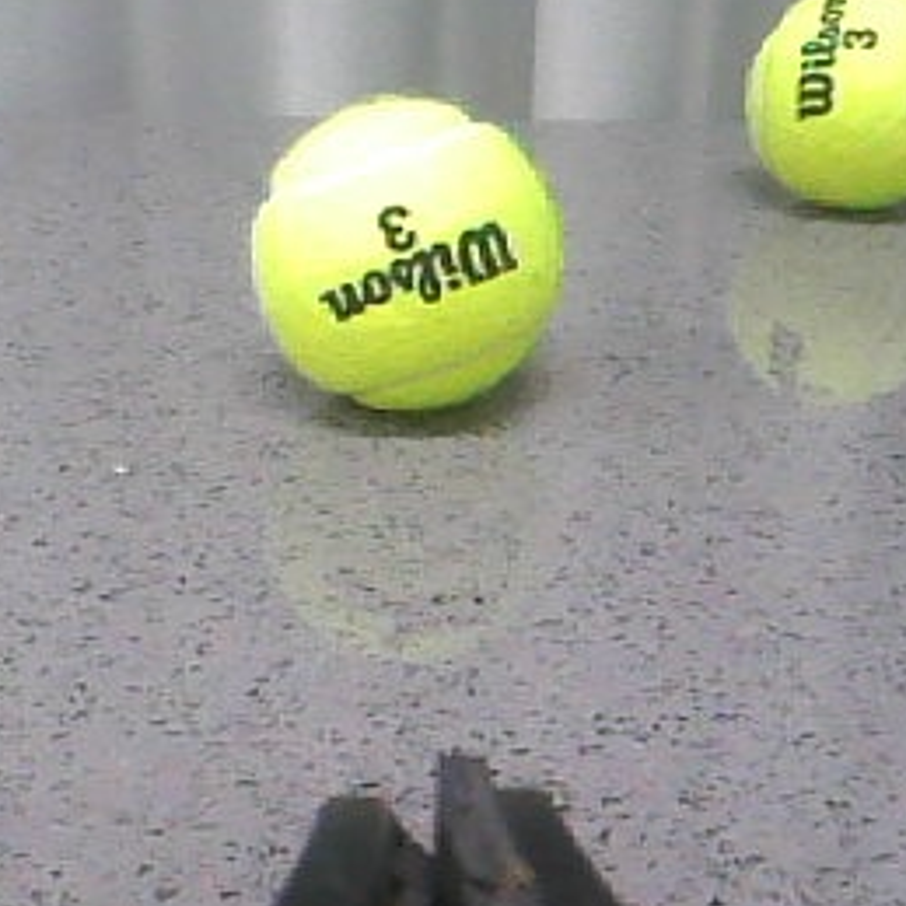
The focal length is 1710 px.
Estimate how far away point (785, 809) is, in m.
0.252
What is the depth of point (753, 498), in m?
0.347
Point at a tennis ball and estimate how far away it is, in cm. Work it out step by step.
Position in the image: (404, 229)
Endpoints: (253, 251), (561, 251)
Size in pixels = 561 - 253 = 308 px
Physical size ≈ 6.6 cm
Distance = focal length · physical size / size in pixels = 1710 · 6.6 / 308 = 36.6 cm
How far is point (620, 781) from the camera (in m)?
0.258
